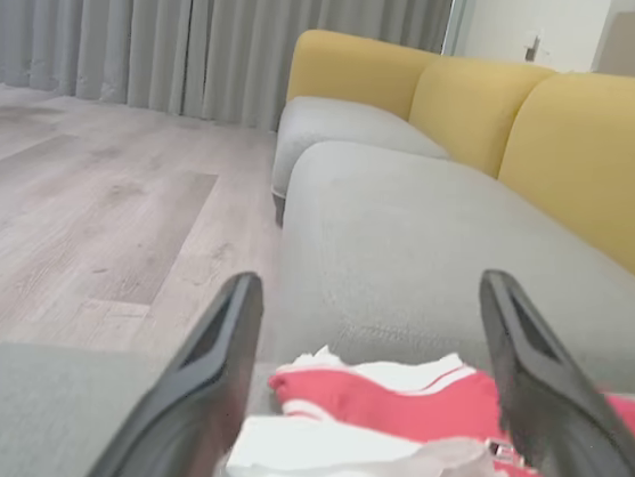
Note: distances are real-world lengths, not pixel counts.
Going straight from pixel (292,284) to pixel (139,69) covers 3.06 meters.
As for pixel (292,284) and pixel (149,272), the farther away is pixel (149,272).
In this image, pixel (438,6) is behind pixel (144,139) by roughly 0.71 meters.
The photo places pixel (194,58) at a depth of 3.47 meters.
